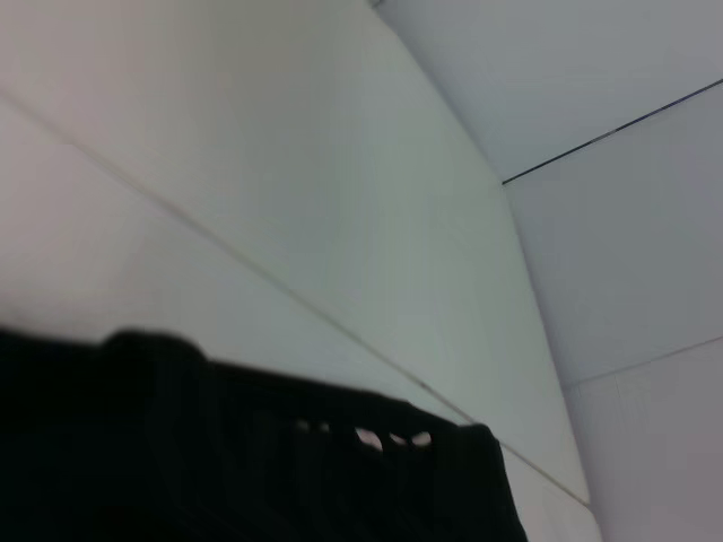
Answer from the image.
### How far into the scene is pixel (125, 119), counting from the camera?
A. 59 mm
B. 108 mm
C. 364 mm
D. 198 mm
C

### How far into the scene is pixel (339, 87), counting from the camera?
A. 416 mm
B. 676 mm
B

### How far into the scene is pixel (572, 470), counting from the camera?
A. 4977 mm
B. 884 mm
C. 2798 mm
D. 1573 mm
B

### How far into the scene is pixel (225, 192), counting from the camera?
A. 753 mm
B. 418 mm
B

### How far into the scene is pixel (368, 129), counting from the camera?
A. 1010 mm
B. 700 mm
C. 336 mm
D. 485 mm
B

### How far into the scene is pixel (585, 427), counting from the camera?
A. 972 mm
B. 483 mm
A

